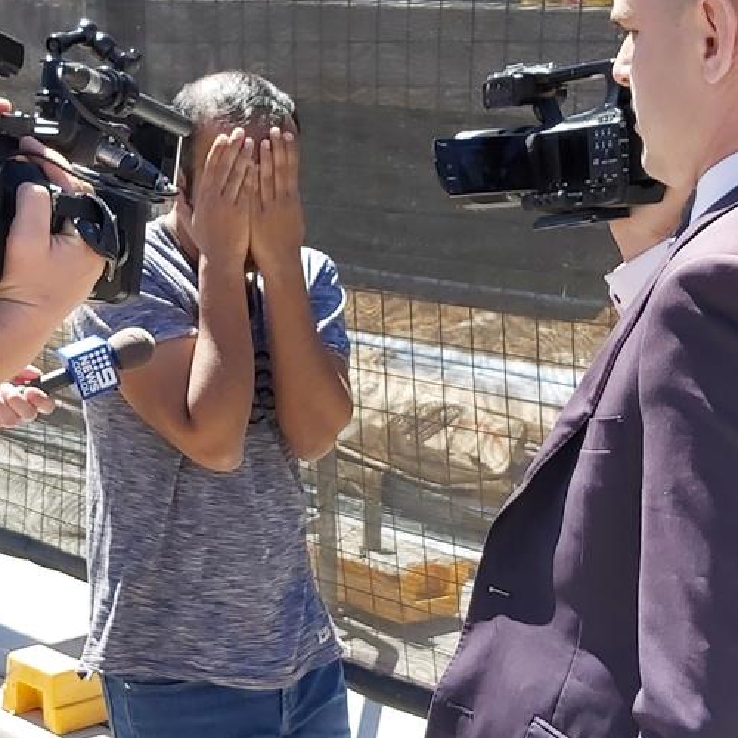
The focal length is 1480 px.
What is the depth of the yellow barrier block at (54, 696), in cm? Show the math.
Edge pixels: (5, 670), (108, 716)
True span: about 31.4 cm
Span in pixels = sqrt((108 - 5)^2 + (716 - 670)^2) = 113 px
Depth = focal length * true span / span in pixels = 1480 * 31.4 / 113 = 411.3 cm
